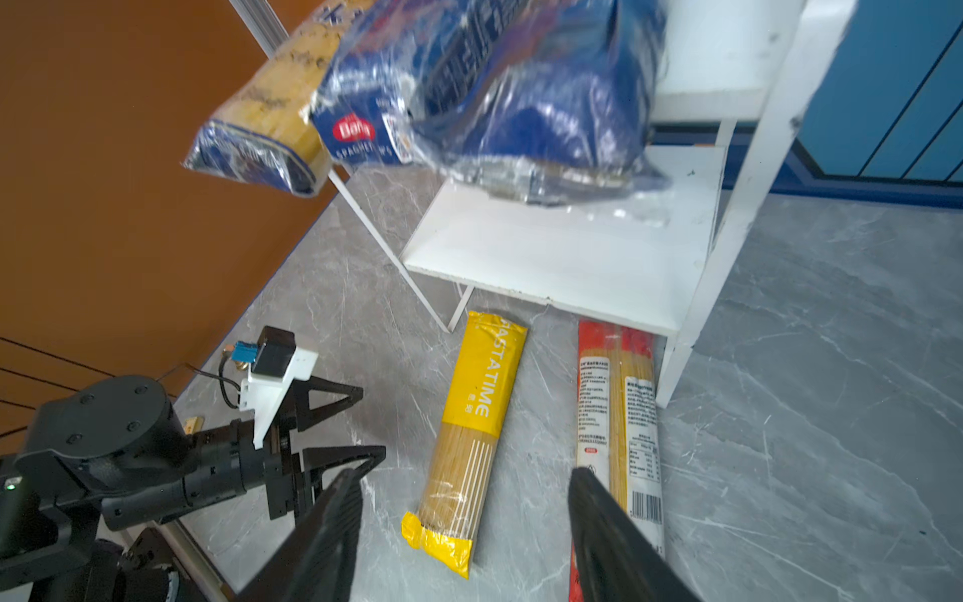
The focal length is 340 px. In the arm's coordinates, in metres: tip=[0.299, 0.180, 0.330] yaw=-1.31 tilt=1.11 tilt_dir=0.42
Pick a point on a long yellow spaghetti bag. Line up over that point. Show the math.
Long yellow spaghetti bag: at (439, 530)
Where the gripper would land: (566, 536)
Error right in the picture ≈ -0.123 m
Error up in the picture ≈ 0.005 m
Picture right, in the arm's axes = (cos(yaw), sin(yaw)) = (cos(-1.31), sin(-1.31)) = (0.258, -0.966)
Picture up, in the arm's axes = (-sin(yaw), cos(yaw)) = (0.966, 0.258)
Move = error right * picture right + error up * picture up = -0.123 * (0.258, -0.966) + 0.005 * (0.966, 0.258) = (-0.027, 0.120) m
New position = tip + move = (0.299, 0.180) + (-0.027, 0.120) = (0.272, 0.300) m
Length of the move = sqrt((-0.027)^2 + 0.120^2) = 0.123 m
Lined up before moving (within 0.02 m)? 0.123 >= 0.02, so no
